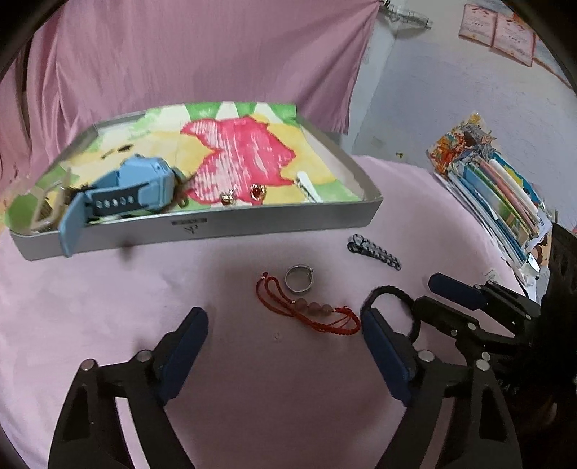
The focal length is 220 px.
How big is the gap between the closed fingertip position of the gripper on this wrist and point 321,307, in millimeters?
26

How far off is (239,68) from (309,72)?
311 millimetres

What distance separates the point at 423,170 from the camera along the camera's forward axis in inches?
15.43

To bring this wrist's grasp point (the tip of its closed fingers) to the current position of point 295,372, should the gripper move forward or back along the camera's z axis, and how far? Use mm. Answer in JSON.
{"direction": "back", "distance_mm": 18}

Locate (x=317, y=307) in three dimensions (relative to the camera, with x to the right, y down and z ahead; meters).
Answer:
(0.021, 0.037, 0.140)

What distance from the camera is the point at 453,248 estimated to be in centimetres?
23.4

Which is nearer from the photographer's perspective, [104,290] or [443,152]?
[104,290]

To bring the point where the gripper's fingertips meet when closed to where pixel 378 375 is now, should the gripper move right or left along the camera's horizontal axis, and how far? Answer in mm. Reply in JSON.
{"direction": "right", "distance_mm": 61}

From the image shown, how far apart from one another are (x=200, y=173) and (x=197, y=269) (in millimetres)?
114

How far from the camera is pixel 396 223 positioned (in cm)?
23.0

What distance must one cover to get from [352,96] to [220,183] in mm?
1218

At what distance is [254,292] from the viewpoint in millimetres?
139

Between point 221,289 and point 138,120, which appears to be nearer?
point 221,289

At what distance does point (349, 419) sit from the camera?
3.85 inches

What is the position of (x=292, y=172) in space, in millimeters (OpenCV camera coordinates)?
(7, -87, 237)

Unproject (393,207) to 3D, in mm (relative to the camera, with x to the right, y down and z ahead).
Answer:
(135, -54, 250)

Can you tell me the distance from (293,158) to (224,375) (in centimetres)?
24.7

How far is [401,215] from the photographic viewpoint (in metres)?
0.243

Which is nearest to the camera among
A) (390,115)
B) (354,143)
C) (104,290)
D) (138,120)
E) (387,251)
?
(104,290)

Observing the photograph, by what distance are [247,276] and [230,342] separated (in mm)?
46

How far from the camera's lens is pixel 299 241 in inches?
6.89

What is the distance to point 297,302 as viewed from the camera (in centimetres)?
13.9

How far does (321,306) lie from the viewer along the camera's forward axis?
0.143 m

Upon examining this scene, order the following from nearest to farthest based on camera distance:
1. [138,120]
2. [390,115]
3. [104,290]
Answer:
[104,290], [138,120], [390,115]

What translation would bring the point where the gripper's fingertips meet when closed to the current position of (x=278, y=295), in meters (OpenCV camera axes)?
(-0.004, -0.006, 0.011)

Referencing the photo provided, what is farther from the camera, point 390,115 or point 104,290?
point 390,115

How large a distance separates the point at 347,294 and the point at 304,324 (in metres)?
0.042
